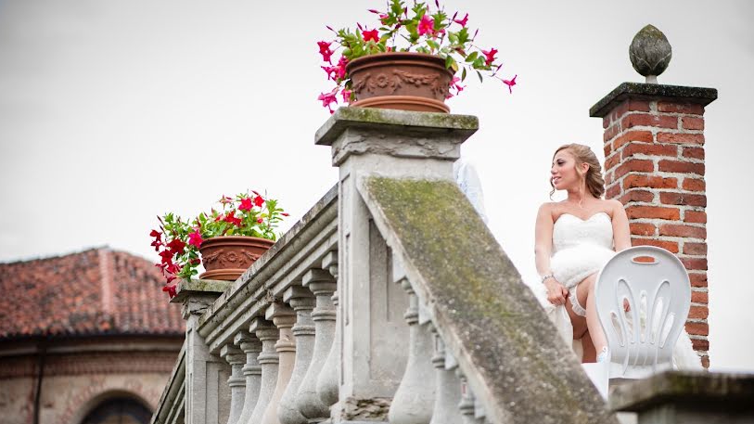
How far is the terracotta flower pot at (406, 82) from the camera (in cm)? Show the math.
Endpoints: (346, 70), (453, 78)
True size ~ 37.0 cm
Size in pixels = sqrt((453 - 346)**2 + (78 - 70)**2) = 107 px
Focal length ~ 2450 px
Distance = focal length * true size / size in pixels = 2450 * 37.0 / 107 = 847.2 cm
